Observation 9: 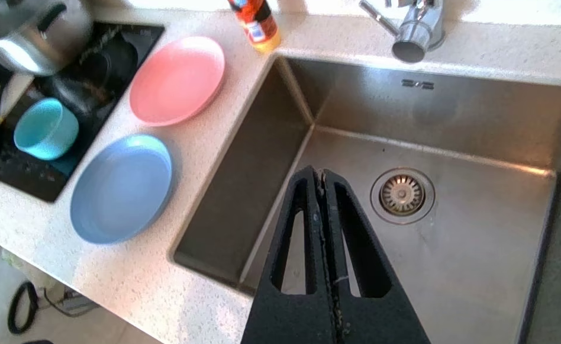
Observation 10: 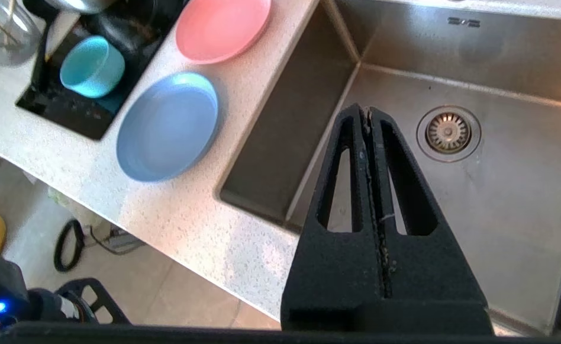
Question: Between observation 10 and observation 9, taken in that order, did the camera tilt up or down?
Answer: up

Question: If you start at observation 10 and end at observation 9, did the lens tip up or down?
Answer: up

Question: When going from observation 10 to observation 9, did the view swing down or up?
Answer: up

